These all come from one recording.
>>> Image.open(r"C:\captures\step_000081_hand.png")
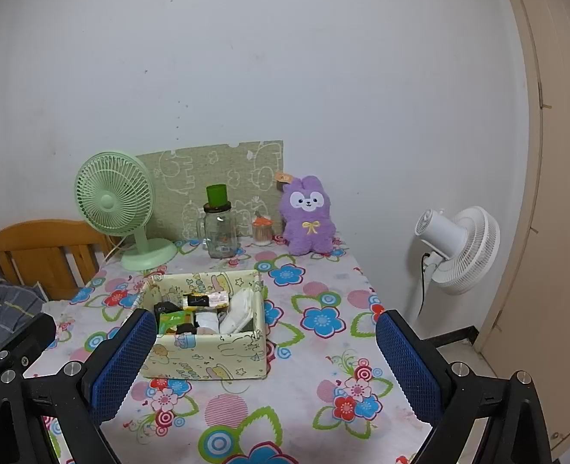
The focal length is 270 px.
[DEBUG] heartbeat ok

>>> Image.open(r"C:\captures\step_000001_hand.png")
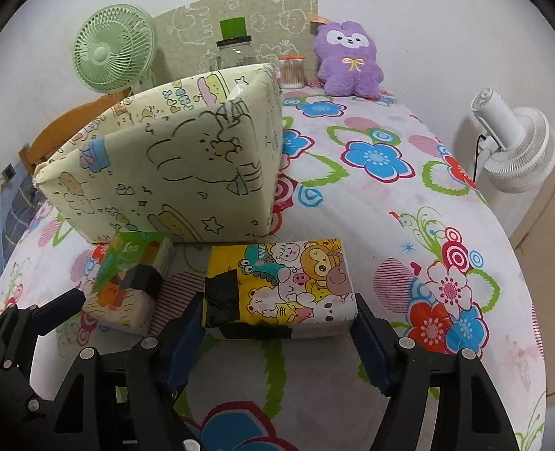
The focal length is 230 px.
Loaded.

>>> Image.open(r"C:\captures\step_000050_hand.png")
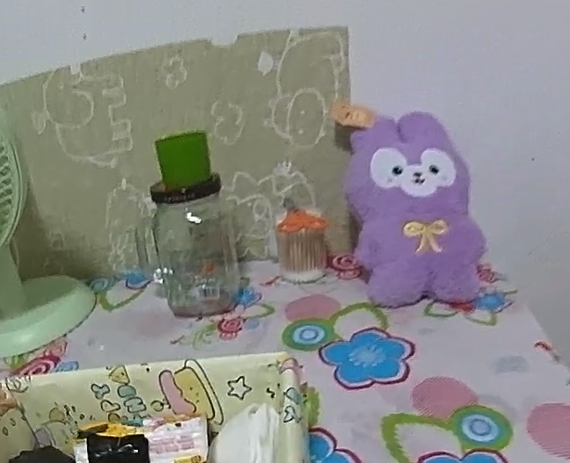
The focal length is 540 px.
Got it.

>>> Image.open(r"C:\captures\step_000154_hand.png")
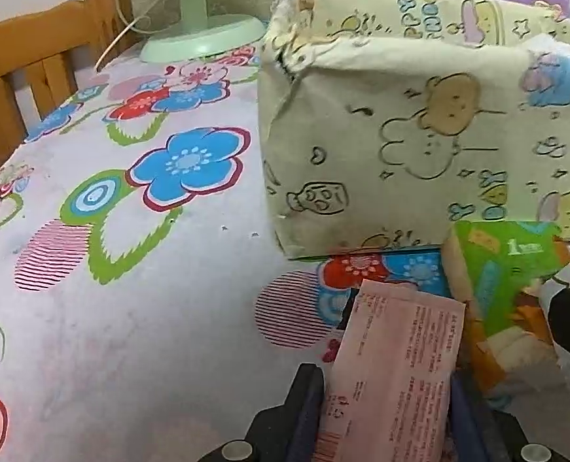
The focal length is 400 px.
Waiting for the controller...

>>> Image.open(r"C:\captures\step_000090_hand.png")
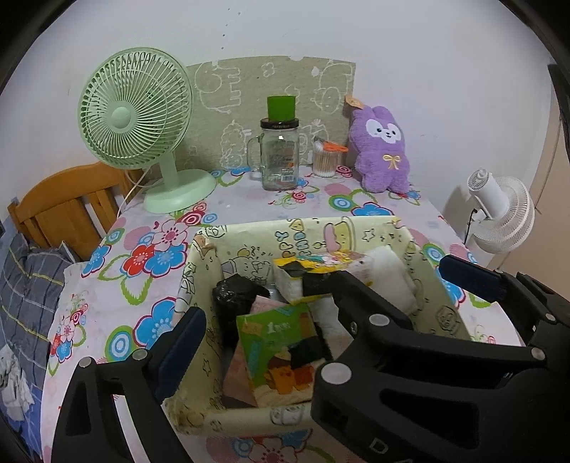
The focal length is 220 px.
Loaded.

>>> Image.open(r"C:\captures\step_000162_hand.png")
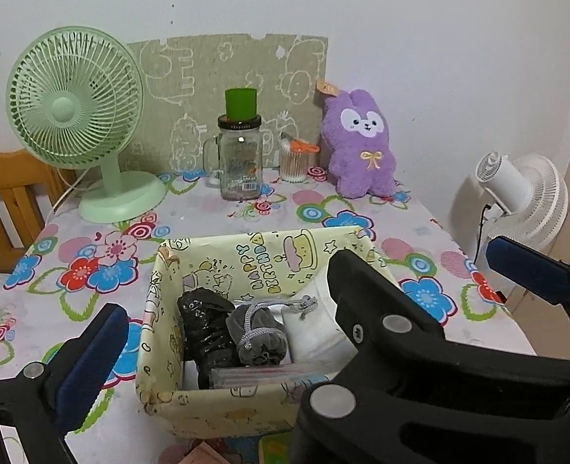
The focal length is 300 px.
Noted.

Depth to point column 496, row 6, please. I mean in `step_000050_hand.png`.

0.578 m

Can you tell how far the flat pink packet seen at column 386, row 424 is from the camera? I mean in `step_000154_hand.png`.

0.102 m

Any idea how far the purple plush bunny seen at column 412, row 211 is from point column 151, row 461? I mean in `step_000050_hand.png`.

0.373 m

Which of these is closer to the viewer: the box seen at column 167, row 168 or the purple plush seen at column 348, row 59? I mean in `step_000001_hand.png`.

The box

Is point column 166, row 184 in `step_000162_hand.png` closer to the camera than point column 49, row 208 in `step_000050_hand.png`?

Yes

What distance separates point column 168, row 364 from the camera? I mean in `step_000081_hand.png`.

0.304 m

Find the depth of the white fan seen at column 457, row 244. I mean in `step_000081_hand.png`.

0.670 m

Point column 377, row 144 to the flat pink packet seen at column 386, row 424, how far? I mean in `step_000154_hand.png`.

0.090 m

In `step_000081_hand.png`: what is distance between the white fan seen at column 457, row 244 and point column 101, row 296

0.970 m

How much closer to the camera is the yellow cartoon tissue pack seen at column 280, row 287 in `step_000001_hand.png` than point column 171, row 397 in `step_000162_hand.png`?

0.039 m

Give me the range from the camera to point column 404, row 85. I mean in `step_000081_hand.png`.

0.676 m

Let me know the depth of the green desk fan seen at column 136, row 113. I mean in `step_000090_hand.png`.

0.212 m

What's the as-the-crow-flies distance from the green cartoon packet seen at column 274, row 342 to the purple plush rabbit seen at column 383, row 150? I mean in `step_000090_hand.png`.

0.428 m

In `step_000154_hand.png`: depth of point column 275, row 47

0.115 m

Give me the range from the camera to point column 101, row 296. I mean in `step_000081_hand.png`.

0.510 m

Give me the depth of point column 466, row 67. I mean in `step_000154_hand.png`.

0.111 m

